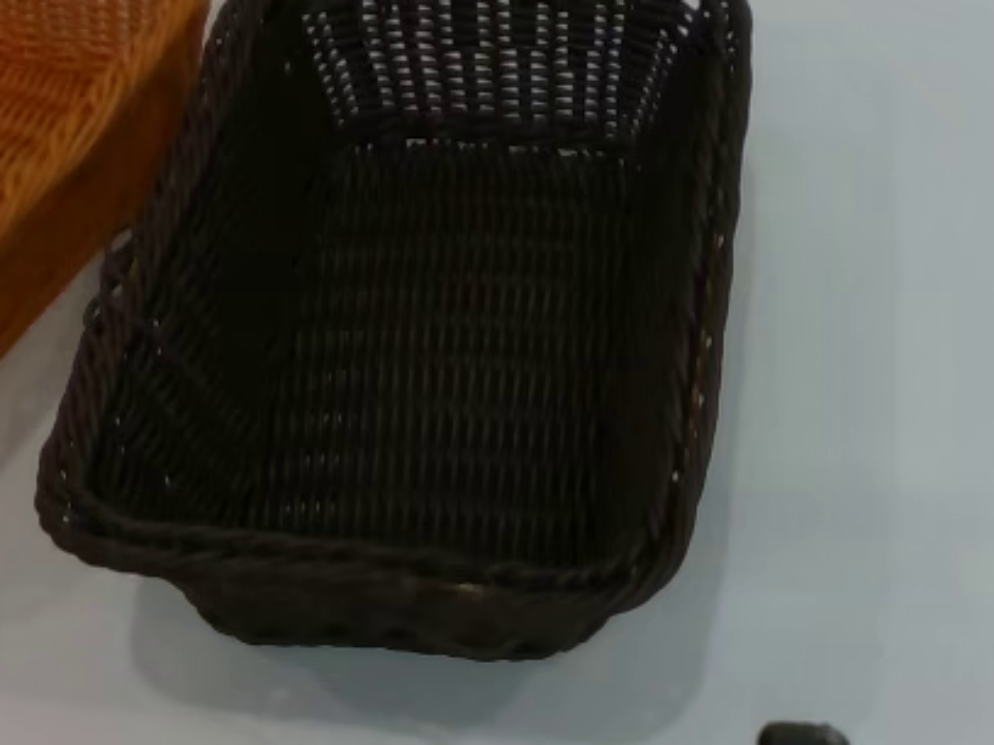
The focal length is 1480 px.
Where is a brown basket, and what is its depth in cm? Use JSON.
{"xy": [393, 390], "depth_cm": 56.4}
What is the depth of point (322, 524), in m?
0.530
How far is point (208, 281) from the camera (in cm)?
52.0
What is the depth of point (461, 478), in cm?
54.2
